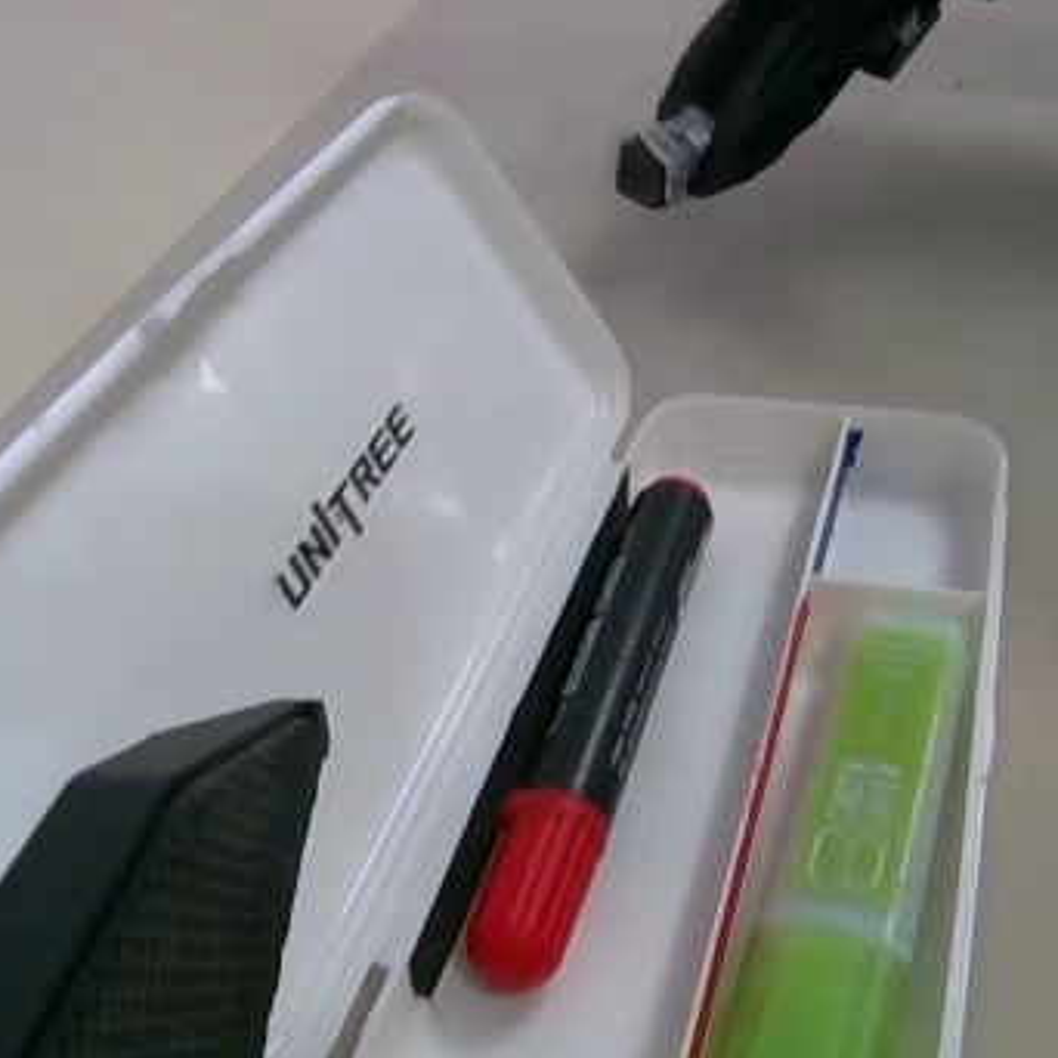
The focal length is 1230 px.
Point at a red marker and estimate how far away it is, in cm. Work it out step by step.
Location: (558, 818)
Opposite edges: (555, 720), (635, 747)
Span in the image = √((635 - 555)² + (747 - 720)²) = 84 px
Actual span ≈ 1.6 cm
Distance from the camera = focal length × actual span / span in the image = 1230 × 1.6 / 84 = 23.4 cm
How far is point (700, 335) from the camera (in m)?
0.349
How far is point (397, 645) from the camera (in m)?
0.226
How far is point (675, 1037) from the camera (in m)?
0.200
